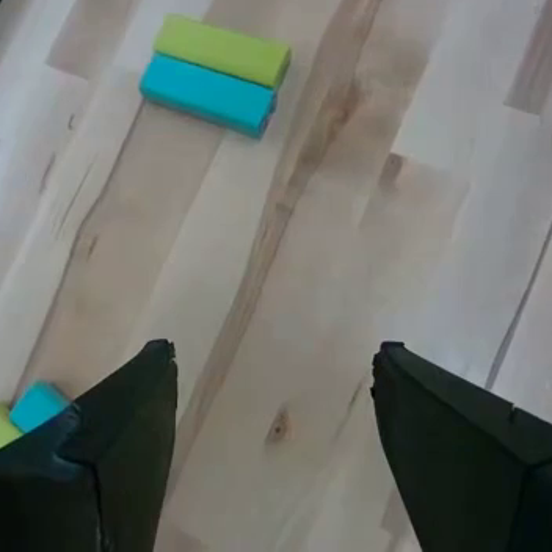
### Of right or left, which half of the picture contains the cyan block seen at (43, 402)?
left

### To give the cyan block seen at (43, 402) more sideways clearance from the yellow-green block seen at (231, 52), which way should the cyan block seen at (43, 402) be slid in the image, right or left?
left

### In a y-up frame laid over the photo, is the y component of the offset vector from the yellow-green block seen at (231, 52) toward the cyan block seen at (43, 402) negative or positive?
negative

### Suppose the wrist-camera picture is spun 180 degrees. Of the yellow-green block seen at (231, 52) or the cyan block seen at (43, 402), which ends up closer to the image's bottom?
the yellow-green block

